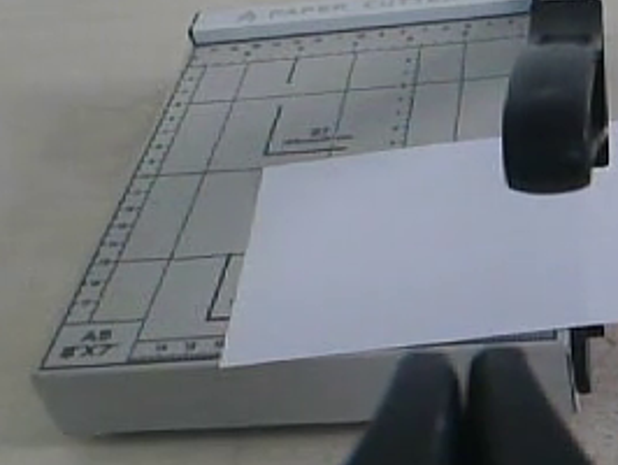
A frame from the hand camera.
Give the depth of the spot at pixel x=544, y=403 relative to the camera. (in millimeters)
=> 101 mm
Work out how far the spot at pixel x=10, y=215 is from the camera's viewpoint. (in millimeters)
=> 542 mm
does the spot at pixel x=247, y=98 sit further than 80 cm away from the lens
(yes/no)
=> no
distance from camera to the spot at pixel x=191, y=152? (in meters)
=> 0.477 m
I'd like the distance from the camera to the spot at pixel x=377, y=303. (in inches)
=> 15.0 in
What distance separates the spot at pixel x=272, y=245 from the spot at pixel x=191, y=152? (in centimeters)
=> 7.7 cm
